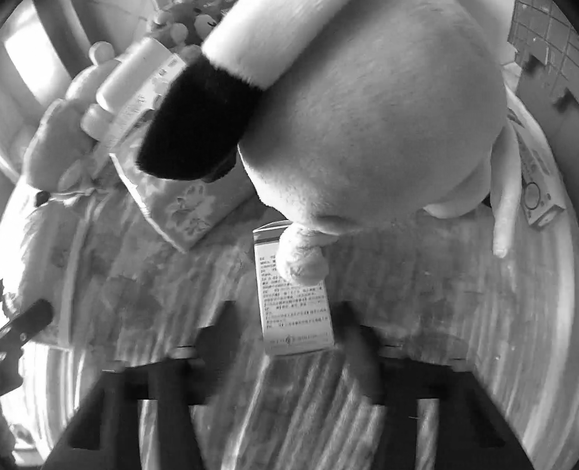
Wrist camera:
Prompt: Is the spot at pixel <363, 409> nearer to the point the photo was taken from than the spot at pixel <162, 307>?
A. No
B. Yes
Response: B.

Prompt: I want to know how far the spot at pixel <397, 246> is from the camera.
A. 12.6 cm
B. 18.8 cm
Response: A.

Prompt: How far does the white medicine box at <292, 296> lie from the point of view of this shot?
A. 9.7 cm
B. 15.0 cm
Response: A.

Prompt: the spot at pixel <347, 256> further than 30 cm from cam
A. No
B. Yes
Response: A.

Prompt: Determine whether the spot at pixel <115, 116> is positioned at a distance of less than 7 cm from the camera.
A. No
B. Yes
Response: A.

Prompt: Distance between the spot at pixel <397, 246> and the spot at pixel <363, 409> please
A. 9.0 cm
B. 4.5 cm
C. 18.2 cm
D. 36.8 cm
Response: A.

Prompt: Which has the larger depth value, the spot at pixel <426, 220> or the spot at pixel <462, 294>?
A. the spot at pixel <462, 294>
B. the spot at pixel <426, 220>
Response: B.

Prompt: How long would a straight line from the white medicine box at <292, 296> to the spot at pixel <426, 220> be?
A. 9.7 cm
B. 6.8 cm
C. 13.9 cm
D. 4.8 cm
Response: A.

